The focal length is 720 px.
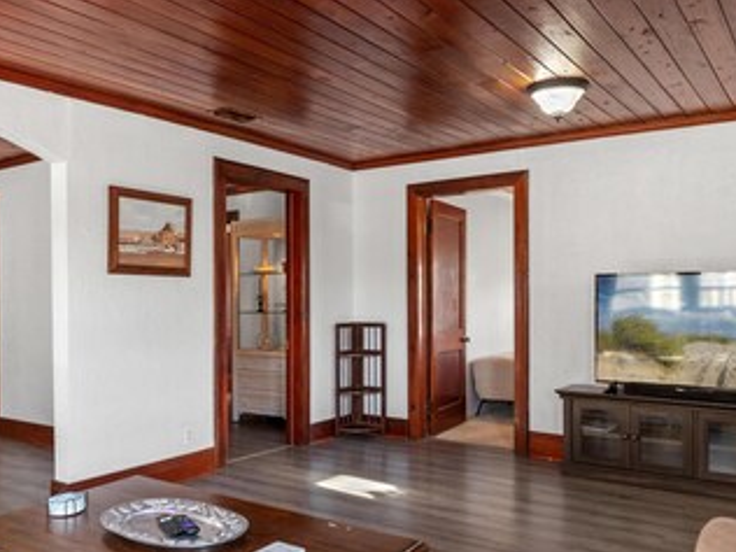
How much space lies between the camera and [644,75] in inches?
160

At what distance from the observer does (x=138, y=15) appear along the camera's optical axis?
310 centimetres

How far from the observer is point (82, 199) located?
428cm

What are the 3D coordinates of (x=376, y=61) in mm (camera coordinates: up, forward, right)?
(1106, 3738, 37)

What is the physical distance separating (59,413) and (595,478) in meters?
3.48

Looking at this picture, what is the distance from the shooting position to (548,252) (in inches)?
221

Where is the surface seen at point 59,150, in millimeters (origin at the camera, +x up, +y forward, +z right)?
(732, 4150, -1803)

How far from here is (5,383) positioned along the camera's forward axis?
20.8ft

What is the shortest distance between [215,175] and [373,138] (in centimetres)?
126

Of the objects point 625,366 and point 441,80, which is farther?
point 625,366

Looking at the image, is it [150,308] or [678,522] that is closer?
[678,522]

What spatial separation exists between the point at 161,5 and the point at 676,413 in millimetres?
3852

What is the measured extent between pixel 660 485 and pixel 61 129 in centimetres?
431

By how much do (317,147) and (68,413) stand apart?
114 inches

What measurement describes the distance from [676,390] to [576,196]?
1597 millimetres

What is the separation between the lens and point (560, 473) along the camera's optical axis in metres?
5.02

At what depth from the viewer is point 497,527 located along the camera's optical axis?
12.7ft

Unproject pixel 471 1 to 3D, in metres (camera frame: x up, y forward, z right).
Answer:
(1.12, 2.97, 0.42)

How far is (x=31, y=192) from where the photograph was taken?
20.2 feet

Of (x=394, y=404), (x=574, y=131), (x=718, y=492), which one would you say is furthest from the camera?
(x=394, y=404)

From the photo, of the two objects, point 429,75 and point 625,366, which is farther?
point 625,366

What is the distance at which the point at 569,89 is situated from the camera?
13.2 feet

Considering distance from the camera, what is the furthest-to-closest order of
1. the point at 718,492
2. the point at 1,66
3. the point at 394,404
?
the point at 394,404
the point at 718,492
the point at 1,66
